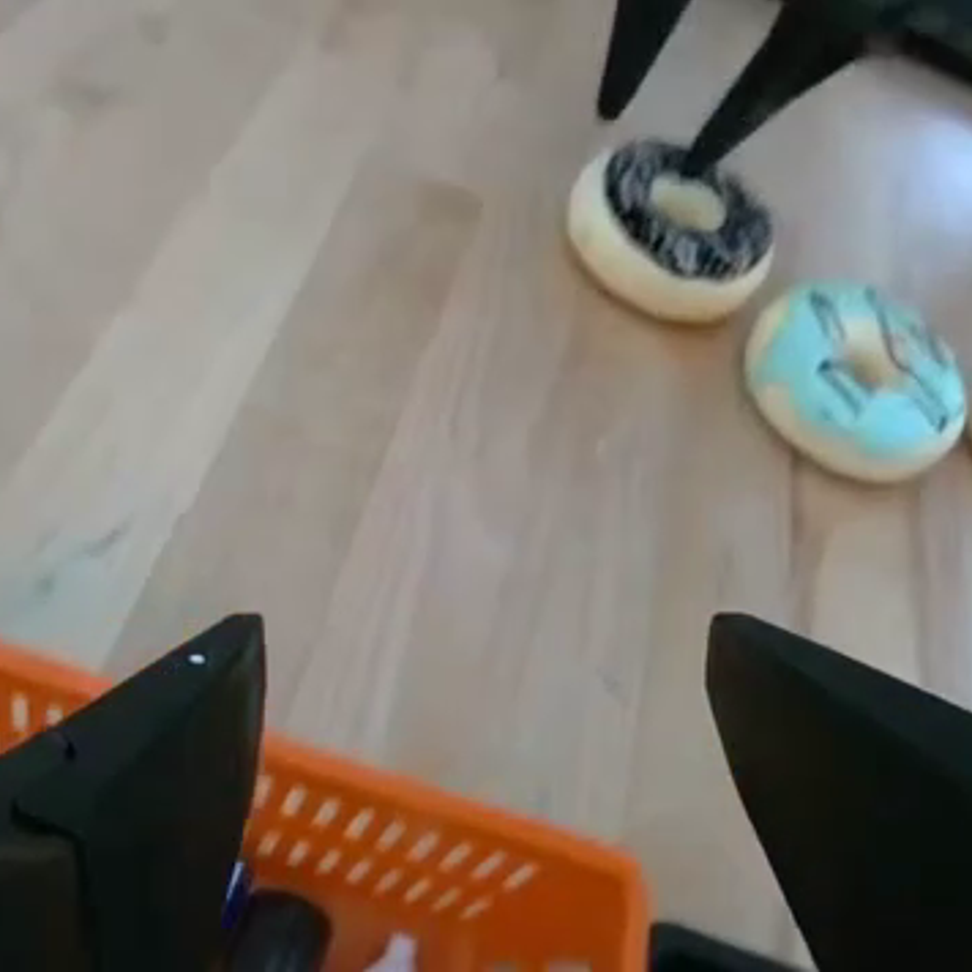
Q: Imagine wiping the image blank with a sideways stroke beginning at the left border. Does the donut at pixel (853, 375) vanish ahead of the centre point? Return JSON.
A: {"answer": "no"}
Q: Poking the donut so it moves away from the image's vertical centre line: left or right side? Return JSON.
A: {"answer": "left"}
